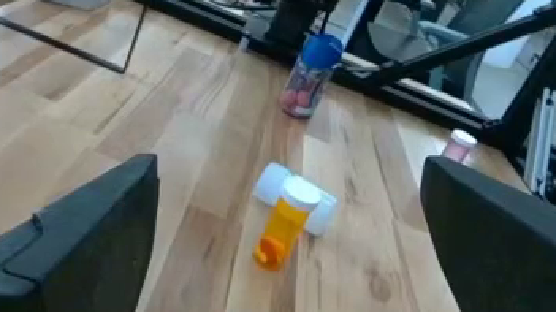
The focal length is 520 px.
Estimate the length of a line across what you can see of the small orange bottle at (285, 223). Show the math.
Real size ≈ 6.7 cm
Opposite edges: (264, 267), (306, 182)
Size in the image = sqrt((306 - 264)^2 + (267 - 182)^2) = 95 px
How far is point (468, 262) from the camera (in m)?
0.089
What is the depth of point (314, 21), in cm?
73.1
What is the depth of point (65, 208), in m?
0.078
